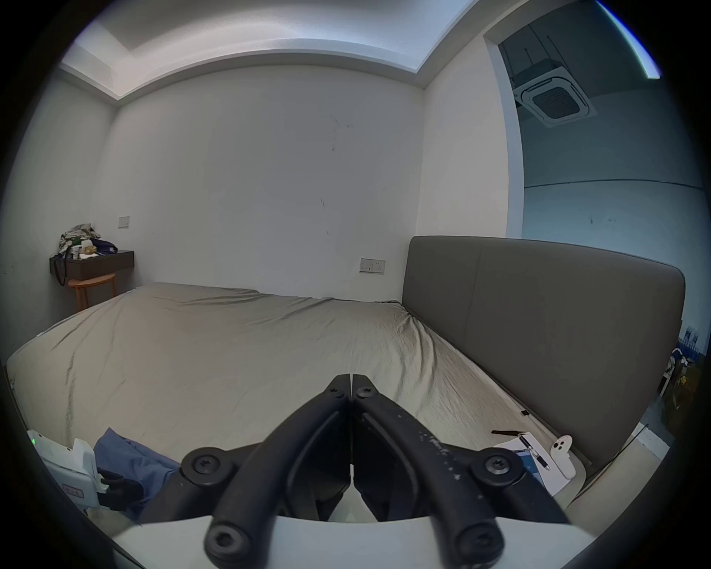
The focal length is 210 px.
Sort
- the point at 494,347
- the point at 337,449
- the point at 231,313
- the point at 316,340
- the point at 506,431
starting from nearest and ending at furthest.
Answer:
the point at 337,449
the point at 506,431
the point at 494,347
the point at 316,340
the point at 231,313

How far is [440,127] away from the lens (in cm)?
108.2

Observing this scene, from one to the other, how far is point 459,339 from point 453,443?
1.732 feet

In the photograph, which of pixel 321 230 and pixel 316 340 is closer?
pixel 316 340

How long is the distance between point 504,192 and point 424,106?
1.24 meters

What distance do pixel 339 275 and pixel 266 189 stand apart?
0.78 m

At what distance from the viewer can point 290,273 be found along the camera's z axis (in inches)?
54.48

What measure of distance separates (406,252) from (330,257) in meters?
0.54

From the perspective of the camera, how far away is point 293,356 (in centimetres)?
68.4

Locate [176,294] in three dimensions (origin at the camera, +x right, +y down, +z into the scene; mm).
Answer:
(-1154, 60, 1025)

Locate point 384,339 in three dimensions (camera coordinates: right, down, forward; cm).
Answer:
(13.0, 24.3, 91.0)

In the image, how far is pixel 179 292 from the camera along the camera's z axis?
106.8 cm

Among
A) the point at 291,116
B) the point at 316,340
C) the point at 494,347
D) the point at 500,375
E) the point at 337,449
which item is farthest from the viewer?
the point at 291,116

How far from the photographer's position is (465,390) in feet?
1.86

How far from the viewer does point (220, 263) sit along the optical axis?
4.191ft

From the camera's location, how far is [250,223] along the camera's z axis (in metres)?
1.26

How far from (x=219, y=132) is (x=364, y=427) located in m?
1.84

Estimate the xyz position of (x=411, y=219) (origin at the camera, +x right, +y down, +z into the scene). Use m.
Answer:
(0.406, -0.474, 1.441)

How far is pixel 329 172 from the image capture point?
1283mm

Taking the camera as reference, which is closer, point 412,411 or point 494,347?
point 412,411

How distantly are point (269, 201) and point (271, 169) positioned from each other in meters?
0.23

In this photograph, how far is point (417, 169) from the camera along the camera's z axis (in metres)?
1.37

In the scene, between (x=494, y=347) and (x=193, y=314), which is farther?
(x=193, y=314)
